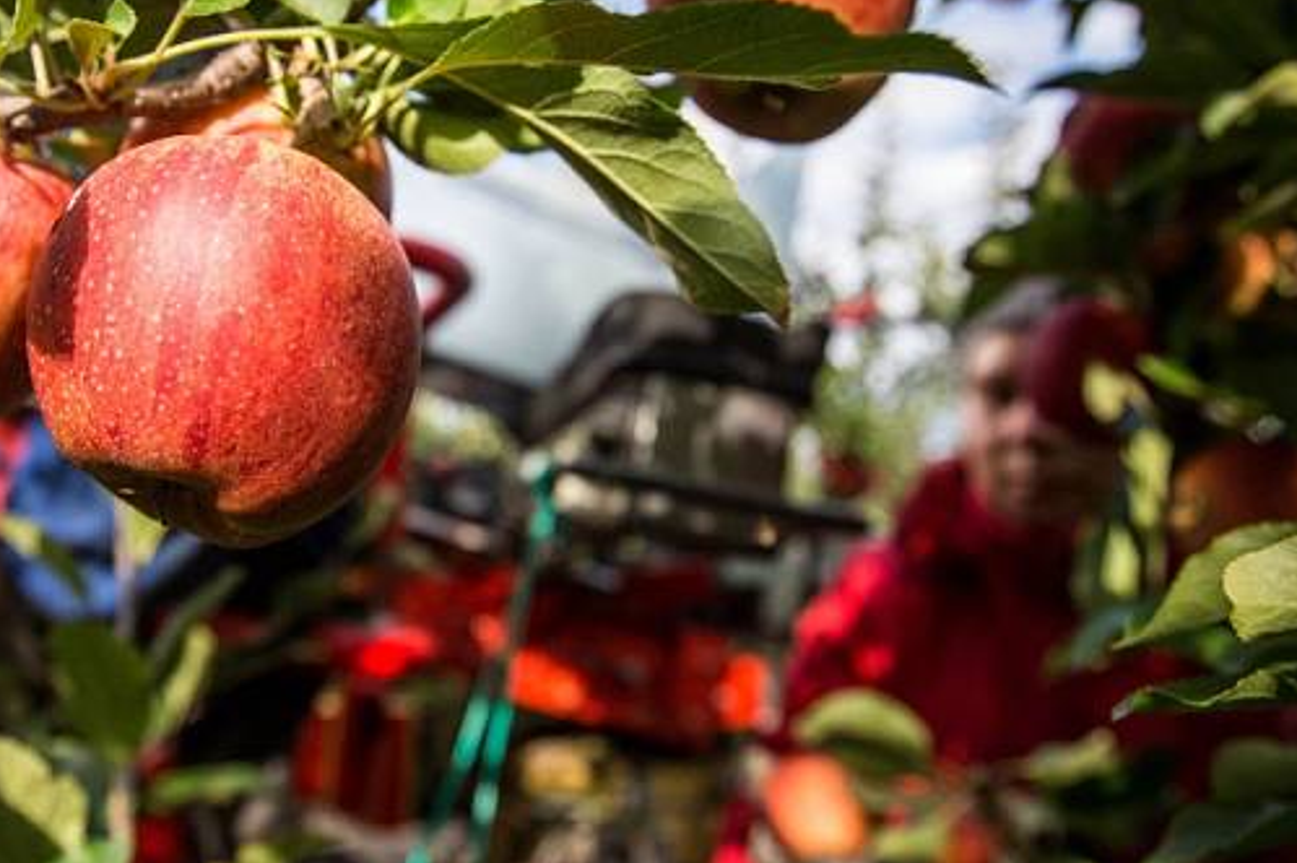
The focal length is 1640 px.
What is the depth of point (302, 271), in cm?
31.2
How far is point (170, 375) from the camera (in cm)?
30.7
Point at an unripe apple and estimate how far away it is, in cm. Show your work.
Pixel: (224, 334)
Endpoints: (136, 152), (313, 521)
Size in the image = sqrt((313 - 136)**2 + (521 - 152)**2) = 409 px
Real size ~ 7.8 cm
Depth = focal length * real size / size in the image = 1640 * 7.8 / 409 = 31.3 cm
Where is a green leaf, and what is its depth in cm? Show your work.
Pixel: (674, 45)
Endpoints: (336, 29), (970, 61)
Size in the image = sqrt((970 - 336)**2 + (61 - 29)**2) = 635 px
Real size ~ 11.9 cm
Depth = focal length * real size / size in the image = 1640 * 11.9 / 635 = 30.7 cm
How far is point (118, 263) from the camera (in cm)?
30.9
